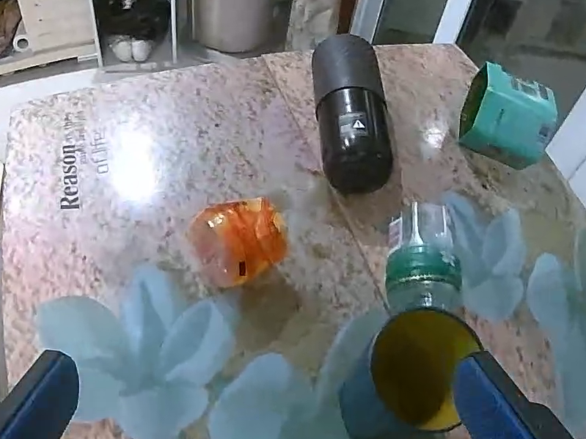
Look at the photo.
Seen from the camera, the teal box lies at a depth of 43.8cm.
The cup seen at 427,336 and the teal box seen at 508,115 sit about 30.4cm from each other.
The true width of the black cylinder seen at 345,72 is 6.9cm.
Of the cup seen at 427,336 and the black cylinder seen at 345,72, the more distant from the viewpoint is the black cylinder.
